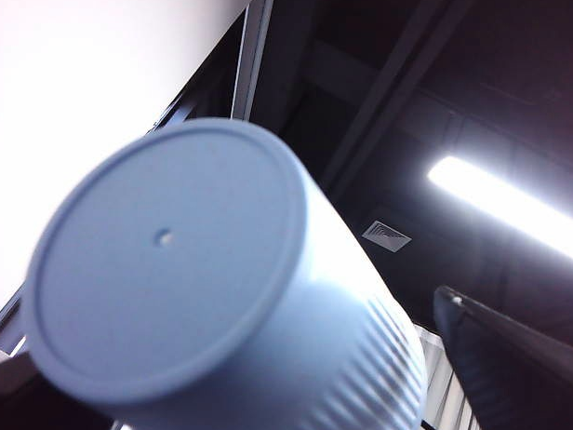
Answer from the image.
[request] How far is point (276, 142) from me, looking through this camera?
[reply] 8.5 cm.
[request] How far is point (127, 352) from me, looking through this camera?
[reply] 7.1 cm.
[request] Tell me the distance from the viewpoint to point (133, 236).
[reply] 8.3 cm.
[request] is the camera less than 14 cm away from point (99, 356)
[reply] Yes.
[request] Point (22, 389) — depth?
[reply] 7.8 cm.
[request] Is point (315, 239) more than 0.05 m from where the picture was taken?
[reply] Yes.
